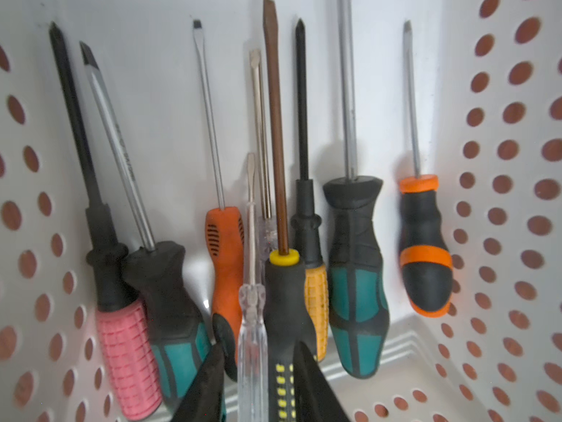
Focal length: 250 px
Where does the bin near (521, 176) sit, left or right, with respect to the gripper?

Right

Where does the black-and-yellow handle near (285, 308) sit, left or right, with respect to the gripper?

Right

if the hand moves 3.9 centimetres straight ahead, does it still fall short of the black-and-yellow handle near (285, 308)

No

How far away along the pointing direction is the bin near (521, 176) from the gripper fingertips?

0.038 metres

